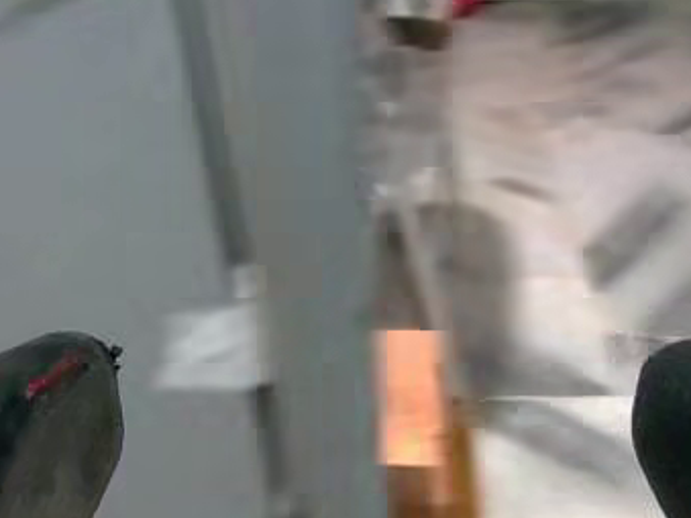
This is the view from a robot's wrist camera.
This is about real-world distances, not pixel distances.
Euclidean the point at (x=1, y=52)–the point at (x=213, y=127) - 0.056 m.
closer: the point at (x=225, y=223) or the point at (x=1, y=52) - The point at (x=1, y=52).
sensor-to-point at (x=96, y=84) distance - 0.217 m.
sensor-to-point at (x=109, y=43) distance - 0.210 m.
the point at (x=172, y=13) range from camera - 0.206 m.
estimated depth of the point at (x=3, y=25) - 0.206 m.
